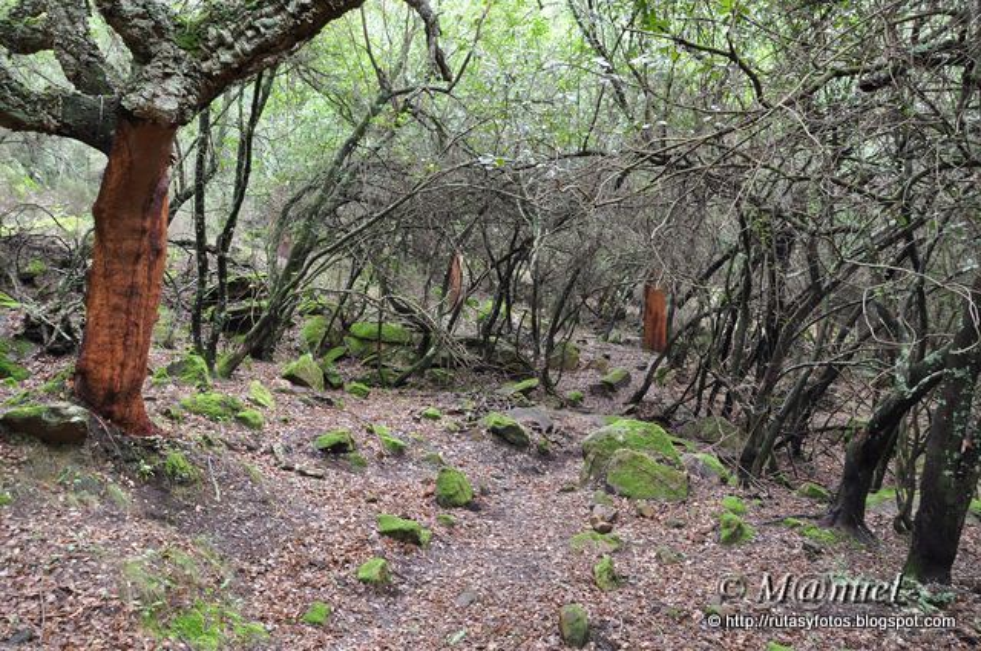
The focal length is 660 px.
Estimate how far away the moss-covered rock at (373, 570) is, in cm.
487.9
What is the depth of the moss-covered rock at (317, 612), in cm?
425.0
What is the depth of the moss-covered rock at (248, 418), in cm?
654.3
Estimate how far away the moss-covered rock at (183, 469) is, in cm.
465.6
